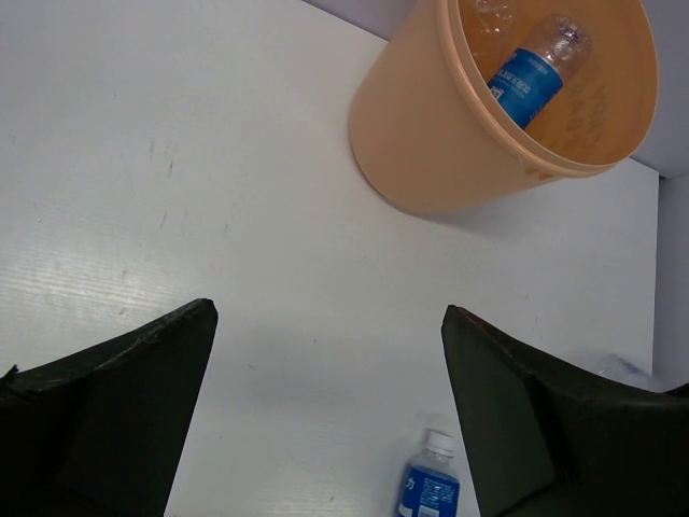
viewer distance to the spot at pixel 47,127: 410 millimetres
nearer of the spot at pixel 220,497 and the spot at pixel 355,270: the spot at pixel 220,497
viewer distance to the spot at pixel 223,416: 441 millimetres
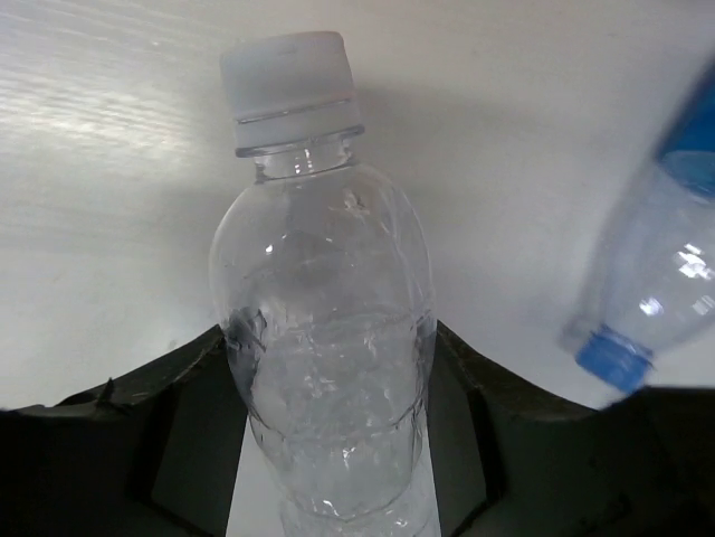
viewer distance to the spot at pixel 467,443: 84 millimetres
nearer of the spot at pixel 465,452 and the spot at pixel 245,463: the spot at pixel 465,452
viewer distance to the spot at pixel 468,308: 216 millimetres
